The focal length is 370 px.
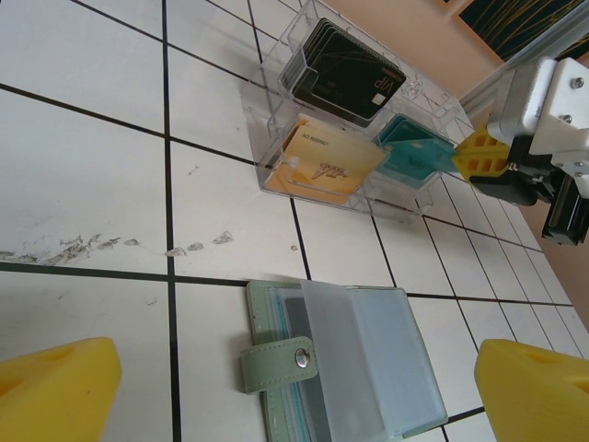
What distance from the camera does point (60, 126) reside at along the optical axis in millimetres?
197

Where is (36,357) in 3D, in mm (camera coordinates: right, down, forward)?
(-56, 30, 79)

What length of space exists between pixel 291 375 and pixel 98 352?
11.9cm

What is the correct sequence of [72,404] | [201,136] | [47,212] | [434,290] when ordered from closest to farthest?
[72,404]
[47,212]
[201,136]
[434,290]

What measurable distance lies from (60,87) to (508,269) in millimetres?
550

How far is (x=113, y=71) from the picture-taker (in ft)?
0.79

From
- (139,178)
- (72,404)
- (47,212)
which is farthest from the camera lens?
(139,178)

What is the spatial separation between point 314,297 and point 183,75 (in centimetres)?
19.6

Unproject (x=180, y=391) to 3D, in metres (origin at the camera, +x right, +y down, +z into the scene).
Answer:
(-0.052, 0.079, 0.169)

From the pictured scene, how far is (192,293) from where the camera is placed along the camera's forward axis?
0.647 ft

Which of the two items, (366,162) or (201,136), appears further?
(366,162)

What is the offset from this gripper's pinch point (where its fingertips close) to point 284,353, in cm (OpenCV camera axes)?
(-0.6, 3.4, 9.7)

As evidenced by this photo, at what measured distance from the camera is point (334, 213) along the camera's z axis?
31.6cm

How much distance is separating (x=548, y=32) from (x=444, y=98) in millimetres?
277

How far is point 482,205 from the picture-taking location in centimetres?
57.3

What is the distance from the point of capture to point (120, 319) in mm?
168

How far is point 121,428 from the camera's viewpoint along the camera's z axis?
0.15m

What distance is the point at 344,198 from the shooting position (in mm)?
319

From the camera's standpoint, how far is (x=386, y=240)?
1.136 feet

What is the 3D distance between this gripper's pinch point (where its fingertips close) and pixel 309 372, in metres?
0.11

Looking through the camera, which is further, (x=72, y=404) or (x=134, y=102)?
(x=134, y=102)

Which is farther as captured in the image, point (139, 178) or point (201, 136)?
point (201, 136)

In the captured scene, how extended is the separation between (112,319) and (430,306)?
0.897 feet

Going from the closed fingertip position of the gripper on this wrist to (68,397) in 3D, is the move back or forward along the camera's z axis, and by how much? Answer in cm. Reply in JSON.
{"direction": "back", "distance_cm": 1.8}

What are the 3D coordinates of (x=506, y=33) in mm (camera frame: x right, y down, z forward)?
(445, -394, 749)

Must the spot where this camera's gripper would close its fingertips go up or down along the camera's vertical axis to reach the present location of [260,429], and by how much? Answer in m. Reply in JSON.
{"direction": "down", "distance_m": 0.070}

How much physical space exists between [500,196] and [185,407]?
0.26 m
